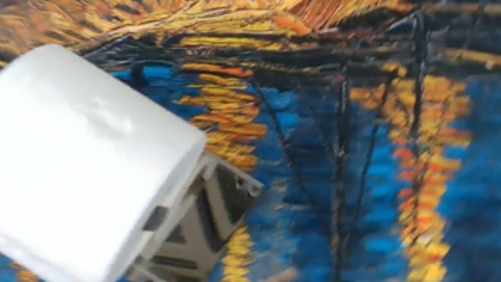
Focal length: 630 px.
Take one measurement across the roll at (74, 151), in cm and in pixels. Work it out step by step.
Physical span ≈ 12.5 cm
Opposite edges: (9, 255), (119, 81)
Apparent span = √((119 − 9)² + (255 − 81)²) = 206 px
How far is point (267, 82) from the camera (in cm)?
44.6
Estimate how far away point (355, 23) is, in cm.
43.7
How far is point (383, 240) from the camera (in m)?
0.441
